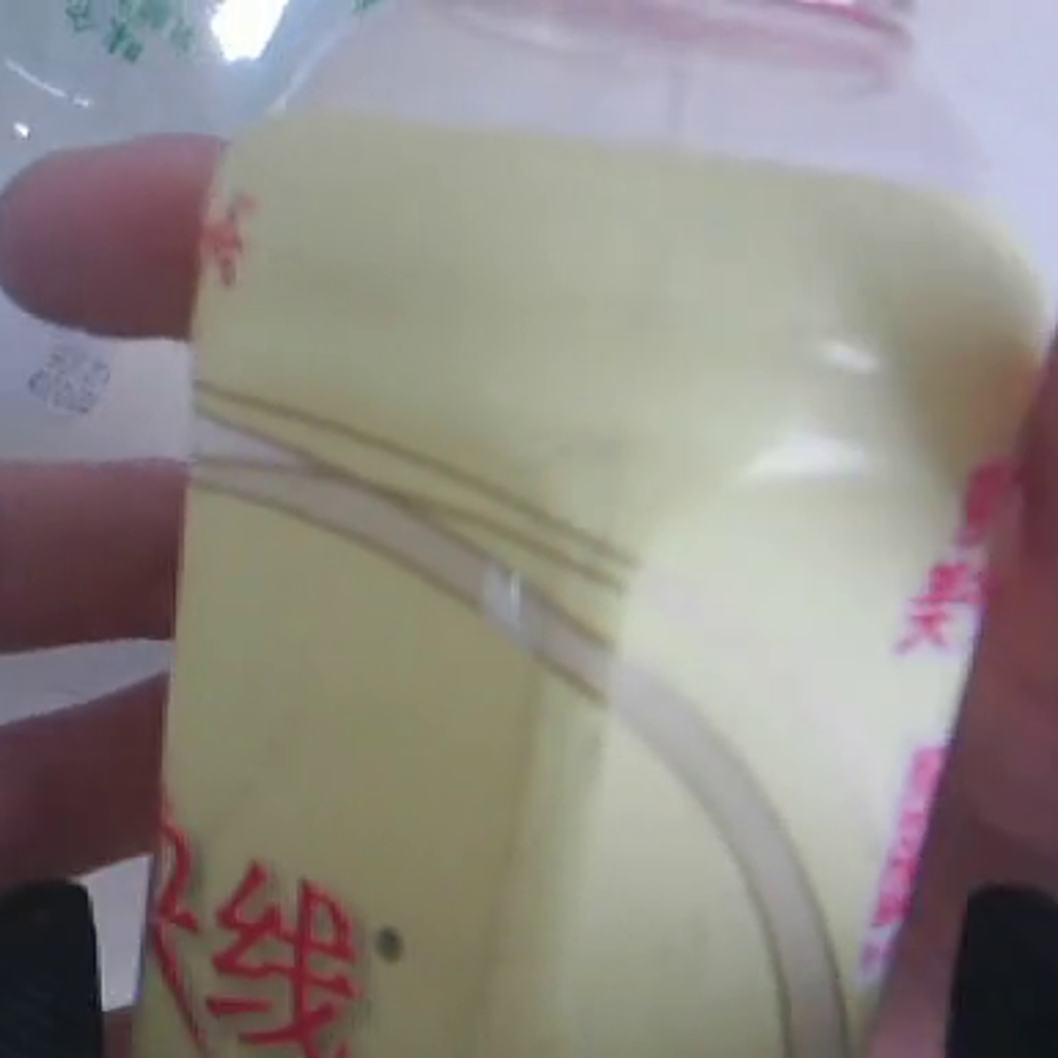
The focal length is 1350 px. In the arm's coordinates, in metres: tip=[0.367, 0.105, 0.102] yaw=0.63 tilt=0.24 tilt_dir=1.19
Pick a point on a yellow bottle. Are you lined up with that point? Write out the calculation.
Yellow bottle: pixel (616, 342)
Spot straight below the gripper: (517, 966)
Offset right in the picture ≈ -0.002 m
Offset up in the picture ≈ 0.056 m
Picture right, in the arm's axes = (cos(yaw), sin(yaw)) = (cos(0.63), sin(0.63)) = (0.808, 0.589)
Picture up, in the arm's axes = (-sin(yaw), cos(yaw)) = (-0.589, 0.808)
Move = offset right × picture right + offset up × picture up = -0.002 × (0.808, 0.589) + 0.056 × (-0.589, 0.808) = (-0.035, 0.044) m
New position = tip + move = (0.367, 0.105) + (-0.035, 0.044) = (0.332, 0.149) m
Distance to move = √((-0.035)² + 0.044²) = 0.056 m
Lined up (within 0.02 m)? 0.056 ≥ 0.02, so no
